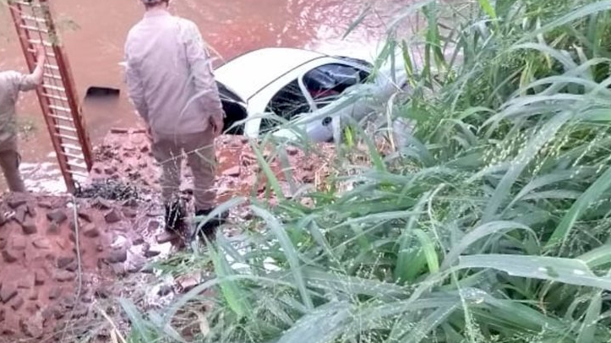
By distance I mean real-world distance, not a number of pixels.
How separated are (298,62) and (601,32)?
446cm

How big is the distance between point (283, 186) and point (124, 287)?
21.7 inches

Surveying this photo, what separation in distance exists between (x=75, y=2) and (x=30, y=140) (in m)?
3.78

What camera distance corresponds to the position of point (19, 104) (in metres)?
7.94

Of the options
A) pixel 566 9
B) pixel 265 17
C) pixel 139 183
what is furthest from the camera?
pixel 265 17

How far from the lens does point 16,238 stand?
156 inches

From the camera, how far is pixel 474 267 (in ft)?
3.66

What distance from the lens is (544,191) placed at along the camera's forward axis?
1276 mm

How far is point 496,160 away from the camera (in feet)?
4.34

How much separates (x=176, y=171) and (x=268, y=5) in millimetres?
5926

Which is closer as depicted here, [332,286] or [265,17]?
[332,286]

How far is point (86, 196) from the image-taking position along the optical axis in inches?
189

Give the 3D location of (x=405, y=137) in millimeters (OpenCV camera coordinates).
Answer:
(233, -80, 1702)

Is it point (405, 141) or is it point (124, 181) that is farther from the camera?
point (124, 181)

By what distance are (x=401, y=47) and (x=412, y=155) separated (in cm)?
40

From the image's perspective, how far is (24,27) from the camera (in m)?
4.79

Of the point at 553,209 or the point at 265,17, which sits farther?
the point at 265,17

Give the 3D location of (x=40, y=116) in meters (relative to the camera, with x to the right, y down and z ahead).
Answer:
(-2.81, -0.59, 7.72)

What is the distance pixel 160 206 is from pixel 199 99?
980mm

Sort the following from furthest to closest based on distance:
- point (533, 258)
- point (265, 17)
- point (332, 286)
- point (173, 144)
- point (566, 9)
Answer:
point (265, 17)
point (173, 144)
point (566, 9)
point (332, 286)
point (533, 258)

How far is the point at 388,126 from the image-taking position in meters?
1.77

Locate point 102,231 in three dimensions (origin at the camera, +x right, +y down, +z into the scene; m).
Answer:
(-1.15, 0.34, 4.14)

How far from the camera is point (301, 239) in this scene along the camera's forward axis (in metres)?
1.42
